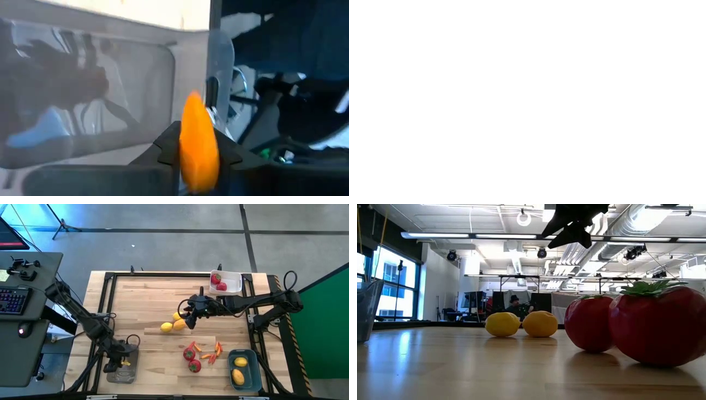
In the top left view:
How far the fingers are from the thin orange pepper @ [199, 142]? 3.7 cm.
